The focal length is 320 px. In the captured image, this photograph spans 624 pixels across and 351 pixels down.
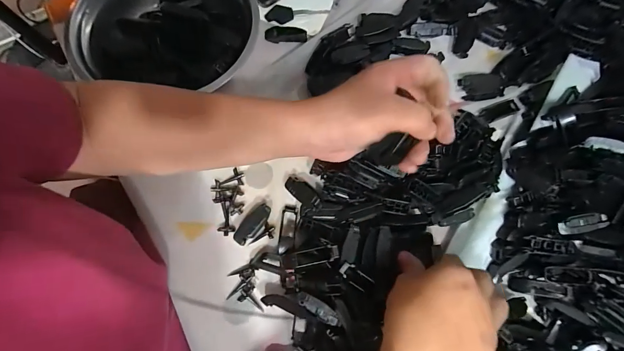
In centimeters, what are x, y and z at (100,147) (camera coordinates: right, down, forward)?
(-17.2, -2.3, 26.0)

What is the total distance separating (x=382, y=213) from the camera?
335 millimetres

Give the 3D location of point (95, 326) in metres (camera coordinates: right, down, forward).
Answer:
(-0.133, 0.093, 0.198)

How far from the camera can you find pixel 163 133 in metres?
0.255

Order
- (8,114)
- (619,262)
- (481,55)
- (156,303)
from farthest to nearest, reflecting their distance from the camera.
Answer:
1. (481,55)
2. (619,262)
3. (156,303)
4. (8,114)

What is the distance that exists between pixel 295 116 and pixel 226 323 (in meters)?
0.224

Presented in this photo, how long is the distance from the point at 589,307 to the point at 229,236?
369 mm

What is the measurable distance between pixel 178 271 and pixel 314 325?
5.81 inches

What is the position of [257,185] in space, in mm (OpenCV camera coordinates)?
(-62, 11, 368)

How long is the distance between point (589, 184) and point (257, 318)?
0.377 m

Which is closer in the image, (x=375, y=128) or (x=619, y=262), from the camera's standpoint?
(x=375, y=128)

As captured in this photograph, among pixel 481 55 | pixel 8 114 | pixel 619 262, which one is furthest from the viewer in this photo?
pixel 481 55

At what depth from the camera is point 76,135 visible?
245 millimetres

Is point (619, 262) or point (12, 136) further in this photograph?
point (619, 262)

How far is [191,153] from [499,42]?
1.337 feet

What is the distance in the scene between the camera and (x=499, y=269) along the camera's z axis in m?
0.333

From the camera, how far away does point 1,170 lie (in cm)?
19.7

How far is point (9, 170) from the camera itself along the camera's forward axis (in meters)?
0.203

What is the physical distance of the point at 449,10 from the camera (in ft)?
1.354

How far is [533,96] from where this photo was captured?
0.389 meters

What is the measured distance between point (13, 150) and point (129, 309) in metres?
0.128

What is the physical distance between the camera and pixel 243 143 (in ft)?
0.843

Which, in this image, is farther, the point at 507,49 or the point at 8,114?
the point at 507,49
